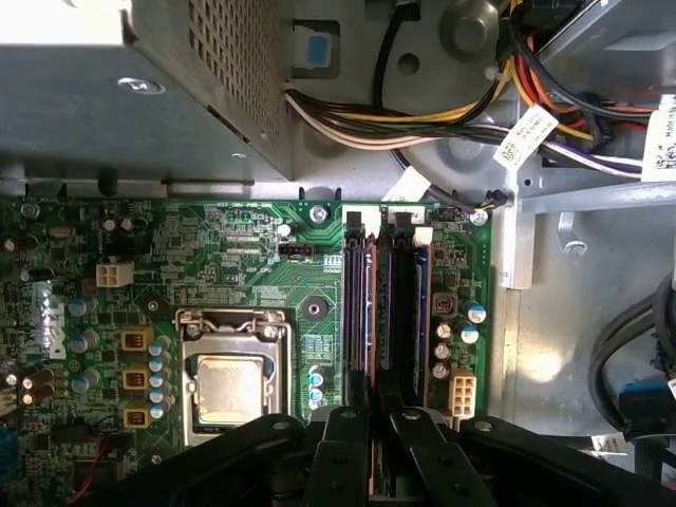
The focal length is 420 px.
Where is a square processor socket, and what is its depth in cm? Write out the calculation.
Pixel: (230, 380)
Edge pixels: (196, 390), (264, 390)
Size in pixels = 264 - 196 = 68 px
Physical size ≈ 3.1 cm
Depth = focal length * physical size / size in pixels = 420 * 3.1 / 68 = 19.1 cm
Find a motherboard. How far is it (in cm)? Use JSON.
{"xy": [165, 322], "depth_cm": 19.4}
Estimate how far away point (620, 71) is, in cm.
15.2
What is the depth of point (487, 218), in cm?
19.0
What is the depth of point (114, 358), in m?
0.195
